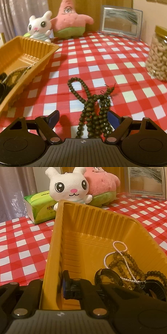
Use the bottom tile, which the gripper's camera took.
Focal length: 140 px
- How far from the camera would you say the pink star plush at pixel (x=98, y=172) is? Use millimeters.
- 434 mm
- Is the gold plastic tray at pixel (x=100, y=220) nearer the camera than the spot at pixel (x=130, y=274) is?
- no
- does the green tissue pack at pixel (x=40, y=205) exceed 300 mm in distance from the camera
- yes
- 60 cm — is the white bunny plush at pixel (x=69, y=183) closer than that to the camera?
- yes
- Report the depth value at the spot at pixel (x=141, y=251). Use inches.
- 10.8 in
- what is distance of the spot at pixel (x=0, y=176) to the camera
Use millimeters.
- 962 mm
